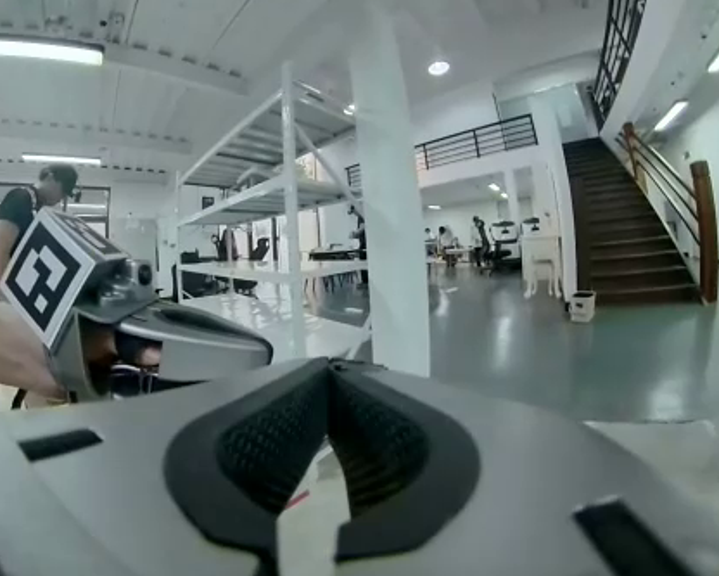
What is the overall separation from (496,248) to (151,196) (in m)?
6.981

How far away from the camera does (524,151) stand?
16.095 feet

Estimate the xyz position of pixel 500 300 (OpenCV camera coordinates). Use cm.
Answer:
(174.3, 20.2, 314.1)

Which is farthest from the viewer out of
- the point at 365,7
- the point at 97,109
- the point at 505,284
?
the point at 505,284

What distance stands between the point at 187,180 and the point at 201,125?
4.603ft

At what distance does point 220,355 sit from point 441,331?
235.8cm

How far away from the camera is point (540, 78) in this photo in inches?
169.47

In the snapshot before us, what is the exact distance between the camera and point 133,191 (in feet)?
11.558

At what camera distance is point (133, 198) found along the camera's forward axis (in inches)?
139.69

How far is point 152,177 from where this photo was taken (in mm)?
3726

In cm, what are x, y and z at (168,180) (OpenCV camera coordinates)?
(-373.2, -193.6, 396.4)

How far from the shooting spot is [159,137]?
268.6 cm

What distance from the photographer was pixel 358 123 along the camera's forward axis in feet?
4.026

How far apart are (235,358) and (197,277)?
3430 millimetres

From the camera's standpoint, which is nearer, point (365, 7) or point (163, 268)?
point (365, 7)

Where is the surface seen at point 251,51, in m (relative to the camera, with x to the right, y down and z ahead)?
(-0.902, -1.988, 1.507)

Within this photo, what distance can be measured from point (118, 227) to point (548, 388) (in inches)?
232.40

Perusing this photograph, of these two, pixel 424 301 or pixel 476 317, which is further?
pixel 476 317

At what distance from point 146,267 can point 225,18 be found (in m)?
2.250

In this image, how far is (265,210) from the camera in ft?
5.673

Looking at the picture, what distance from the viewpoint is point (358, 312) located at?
3.379 metres

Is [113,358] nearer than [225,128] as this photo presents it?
Yes

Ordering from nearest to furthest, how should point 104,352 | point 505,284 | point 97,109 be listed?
1. point 104,352
2. point 97,109
3. point 505,284
